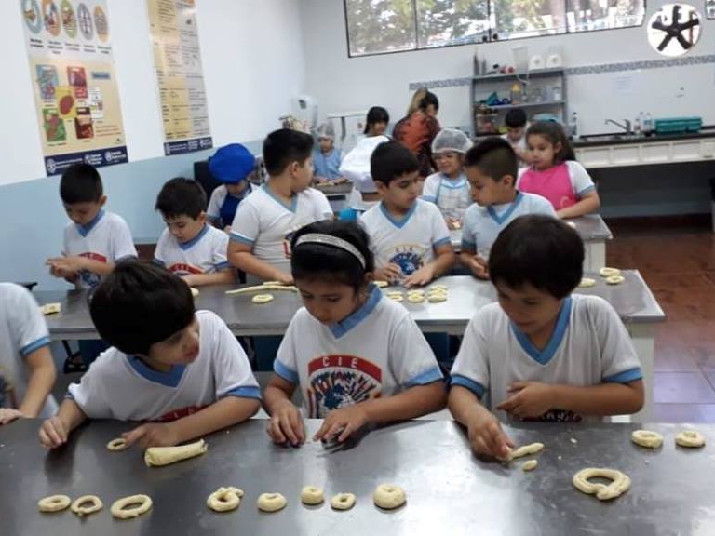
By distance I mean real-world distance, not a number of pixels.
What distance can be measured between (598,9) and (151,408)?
7.27 m

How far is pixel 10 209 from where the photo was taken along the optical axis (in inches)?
124

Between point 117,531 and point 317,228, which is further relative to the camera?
point 317,228

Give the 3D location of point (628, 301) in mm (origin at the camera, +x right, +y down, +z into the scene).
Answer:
(873, 107, 2221)

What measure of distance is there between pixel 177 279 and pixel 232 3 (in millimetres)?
5212

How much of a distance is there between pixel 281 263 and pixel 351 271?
150cm

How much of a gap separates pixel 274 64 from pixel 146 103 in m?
2.80

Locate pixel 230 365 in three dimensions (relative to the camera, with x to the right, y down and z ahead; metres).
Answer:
(-0.29, 0.22, 1.54)

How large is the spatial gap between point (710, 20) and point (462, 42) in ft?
8.31

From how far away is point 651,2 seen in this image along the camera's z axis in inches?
286

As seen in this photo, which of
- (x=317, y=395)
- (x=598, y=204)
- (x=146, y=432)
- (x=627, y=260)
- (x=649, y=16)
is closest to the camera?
(x=146, y=432)

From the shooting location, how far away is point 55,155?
352 cm

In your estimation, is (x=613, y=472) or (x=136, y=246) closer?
(x=613, y=472)

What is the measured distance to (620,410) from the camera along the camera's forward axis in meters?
1.45

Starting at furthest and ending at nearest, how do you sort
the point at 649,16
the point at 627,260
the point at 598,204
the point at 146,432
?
the point at 649,16 > the point at 627,260 > the point at 598,204 > the point at 146,432

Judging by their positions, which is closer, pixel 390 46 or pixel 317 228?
pixel 317 228

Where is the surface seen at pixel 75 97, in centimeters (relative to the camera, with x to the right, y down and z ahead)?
(-156, -95, 371)

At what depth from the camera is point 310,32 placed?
8.07m

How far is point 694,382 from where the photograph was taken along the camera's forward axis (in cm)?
340

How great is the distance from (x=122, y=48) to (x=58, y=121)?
0.92 m

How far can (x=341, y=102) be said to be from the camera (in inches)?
320

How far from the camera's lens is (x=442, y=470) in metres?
1.20

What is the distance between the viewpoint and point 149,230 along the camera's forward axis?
4.46 metres
